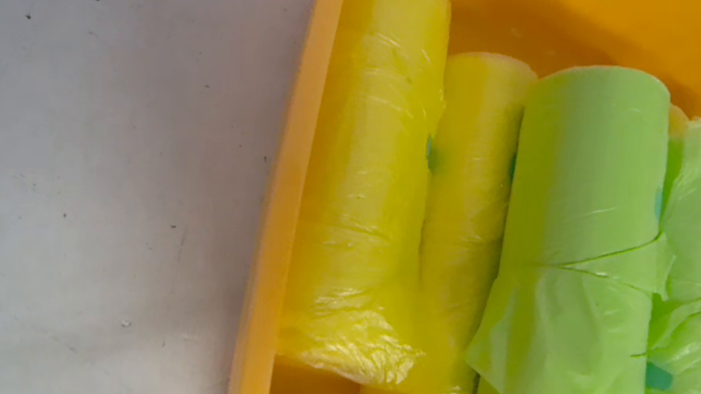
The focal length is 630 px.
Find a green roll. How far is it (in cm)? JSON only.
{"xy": [556, 355], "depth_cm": 18.0}
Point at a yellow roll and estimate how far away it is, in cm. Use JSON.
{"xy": [489, 81], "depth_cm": 23.4}
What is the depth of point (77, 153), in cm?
20.8
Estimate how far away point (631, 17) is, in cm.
29.1
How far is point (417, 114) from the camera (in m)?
0.214
